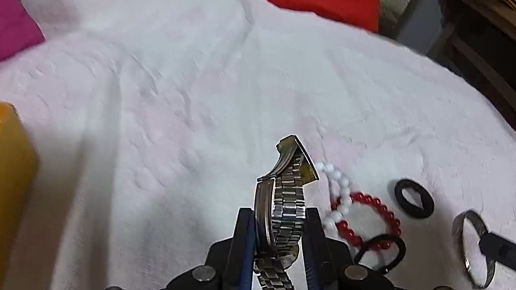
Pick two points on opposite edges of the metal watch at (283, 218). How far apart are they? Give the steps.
Real size: about 1.9 cm
Edges: (254, 212), (303, 222)
Size in the image = sqrt((303 - 254)^2 + (222 - 212)^2) = 50 px
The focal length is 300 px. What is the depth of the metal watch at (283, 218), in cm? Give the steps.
Depth = focal length * real size / size in the image = 300 * 1.9 / 50 = 11.4 cm
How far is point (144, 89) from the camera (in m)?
0.272
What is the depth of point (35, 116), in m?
0.212
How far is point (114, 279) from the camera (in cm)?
15.2
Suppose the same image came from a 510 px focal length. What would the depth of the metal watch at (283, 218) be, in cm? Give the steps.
Depth = focal length * real size / size in the image = 510 * 1.9 / 50 = 19.4 cm
